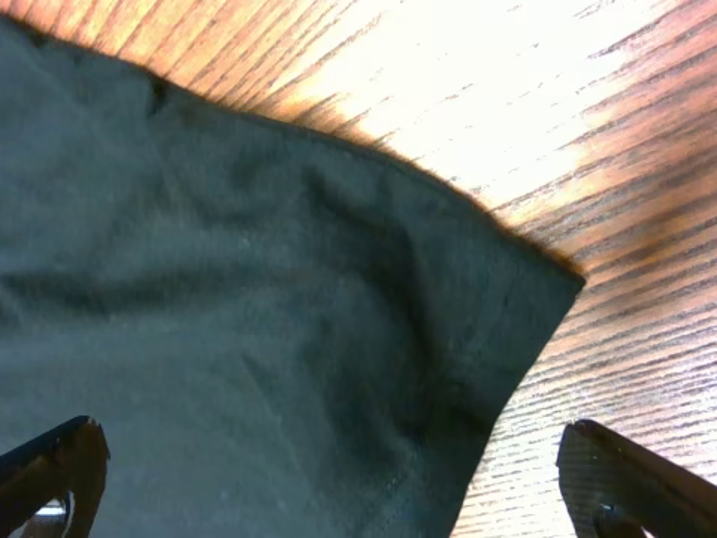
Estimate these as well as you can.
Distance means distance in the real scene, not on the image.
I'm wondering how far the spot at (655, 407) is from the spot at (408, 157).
It comes to 0.092 metres.
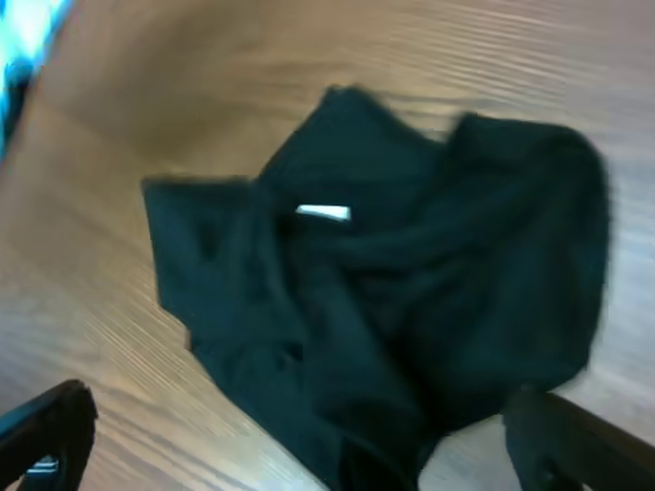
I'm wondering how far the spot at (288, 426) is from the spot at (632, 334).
It comes to 0.194 metres.
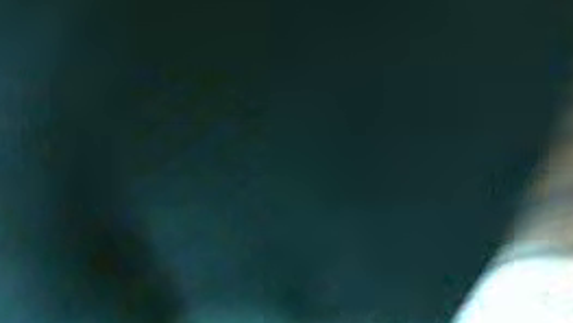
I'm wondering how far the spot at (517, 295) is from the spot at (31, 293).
It comes to 0.055 metres.
